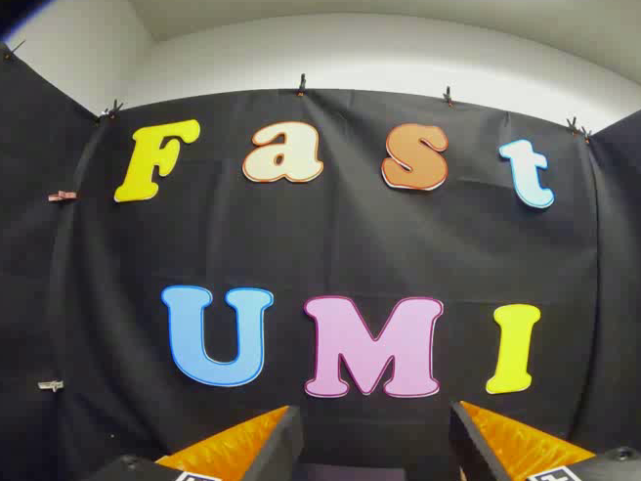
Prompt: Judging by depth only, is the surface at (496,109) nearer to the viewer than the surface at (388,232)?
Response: No

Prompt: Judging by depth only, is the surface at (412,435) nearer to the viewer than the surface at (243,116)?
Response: Yes

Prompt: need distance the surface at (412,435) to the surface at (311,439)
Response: Around 279 millimeters, point to point.

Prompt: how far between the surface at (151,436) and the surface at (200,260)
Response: Looks like 696 millimeters.

